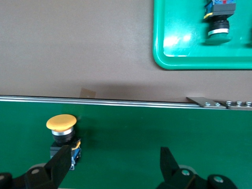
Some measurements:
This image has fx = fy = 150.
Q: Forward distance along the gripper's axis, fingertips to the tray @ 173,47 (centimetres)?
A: 12.1 centimetres
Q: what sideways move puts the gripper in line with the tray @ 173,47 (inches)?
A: right 3.7 inches
